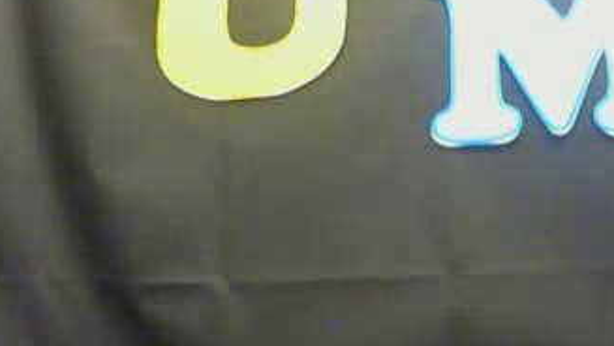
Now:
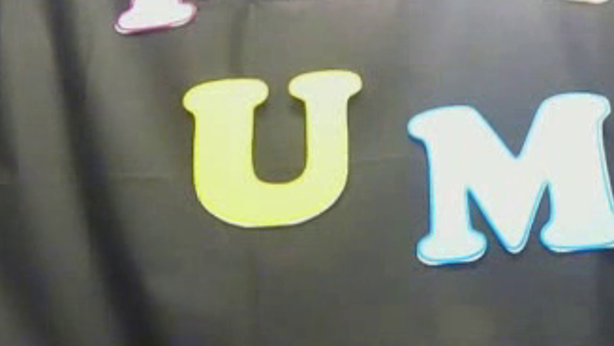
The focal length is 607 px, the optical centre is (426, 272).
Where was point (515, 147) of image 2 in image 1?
[561, 5]
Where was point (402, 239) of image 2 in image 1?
[413, 114]
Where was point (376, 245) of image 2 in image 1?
[379, 121]
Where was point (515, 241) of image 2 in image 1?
[560, 120]
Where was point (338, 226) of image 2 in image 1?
[332, 98]
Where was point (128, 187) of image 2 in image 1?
[82, 61]
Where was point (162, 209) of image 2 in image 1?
[119, 85]
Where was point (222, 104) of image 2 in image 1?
out of view
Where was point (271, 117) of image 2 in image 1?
out of view
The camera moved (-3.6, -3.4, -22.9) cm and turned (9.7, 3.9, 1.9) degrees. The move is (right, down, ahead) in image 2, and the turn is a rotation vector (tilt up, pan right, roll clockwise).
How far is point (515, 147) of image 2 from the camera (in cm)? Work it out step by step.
Match in image 1: (561, 5)
Lens distortion: too large to triangulate
Depth by eye ~ 100.5 cm
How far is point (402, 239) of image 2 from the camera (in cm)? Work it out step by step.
Match in image 1: (413, 114)
Lens distortion: too large to triangulate
Depth by eye ~ 100.3 cm
